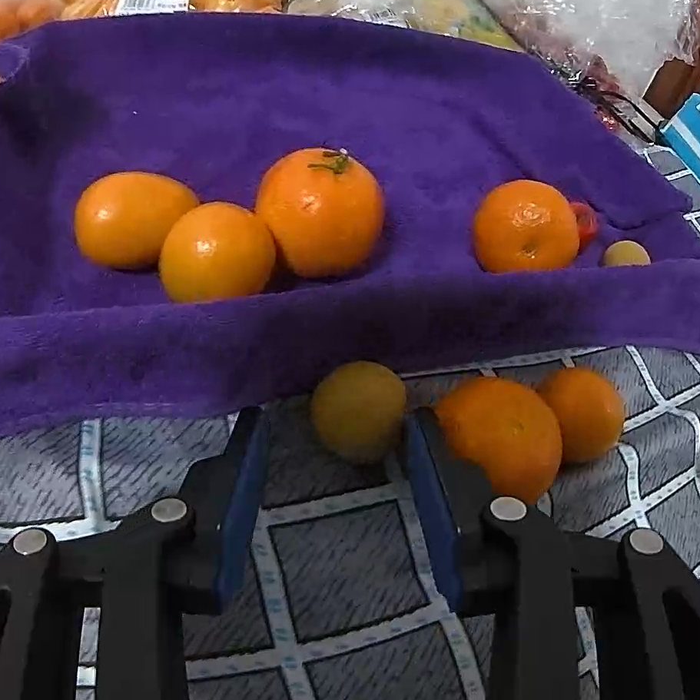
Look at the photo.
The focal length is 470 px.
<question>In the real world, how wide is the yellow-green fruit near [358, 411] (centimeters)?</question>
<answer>~2.4 cm.</answer>
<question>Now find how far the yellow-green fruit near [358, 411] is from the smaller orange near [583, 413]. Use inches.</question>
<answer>~2.9 in.</answer>
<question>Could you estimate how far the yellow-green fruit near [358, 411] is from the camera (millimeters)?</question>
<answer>~114 mm.</answer>
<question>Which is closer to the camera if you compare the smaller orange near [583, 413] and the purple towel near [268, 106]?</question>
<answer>The smaller orange.</answer>
